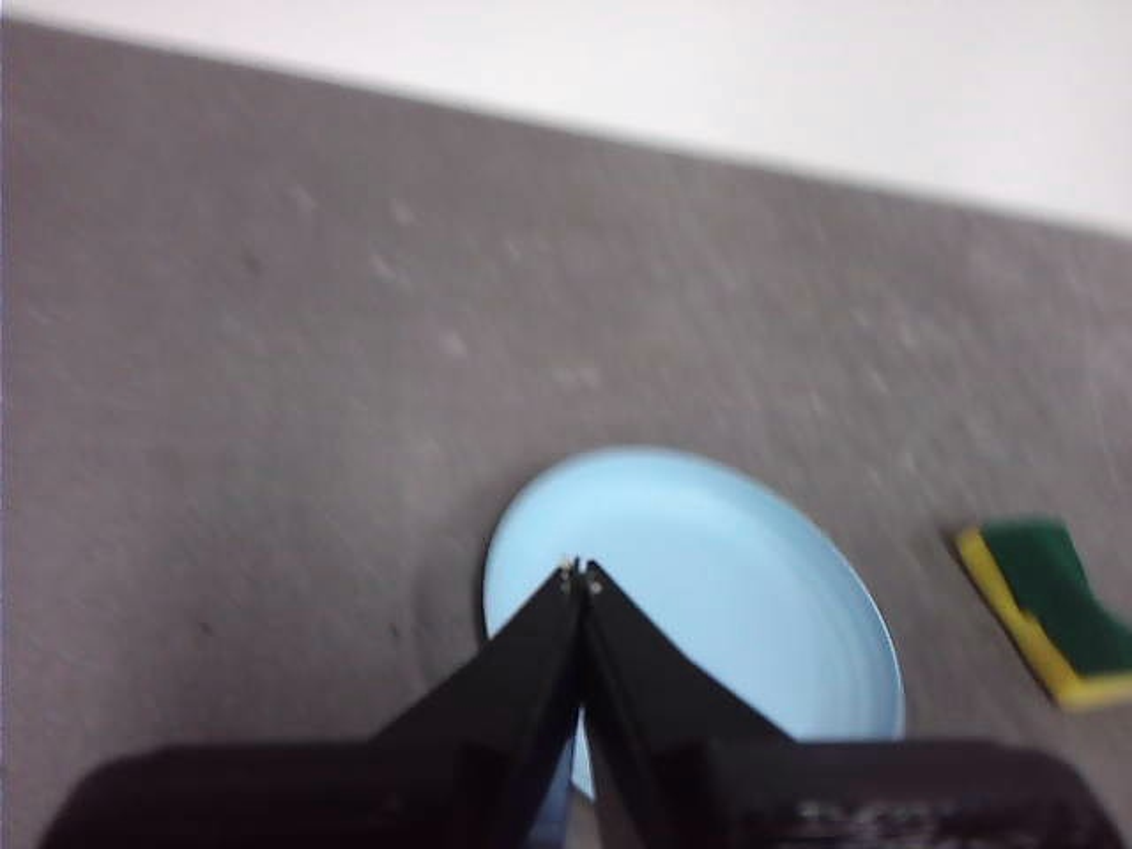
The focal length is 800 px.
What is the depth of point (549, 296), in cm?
54.9
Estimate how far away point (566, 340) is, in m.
0.520
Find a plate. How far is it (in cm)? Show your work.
Pixel: (733, 573)
Edge pixels: (503, 516), (893, 645)
Apparent size = √((893 - 503)² + (645 - 516)²) = 411 px
Actual size ≈ 20.7 cm
Depth = focal length × actual size / apparent size = 800 × 20.7 / 411 = 40.3 cm
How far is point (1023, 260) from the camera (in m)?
0.857
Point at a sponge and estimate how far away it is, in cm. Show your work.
Pixel: (1023, 565)
Edge pixels: (1011, 638), (1089, 588)
Apparent size = √((1089 - 1011)² + (638 - 588)²) = 93 px
Actual size ≈ 5.1 cm
Depth = focal length × actual size / apparent size = 800 × 5.1 / 93 = 43.9 cm
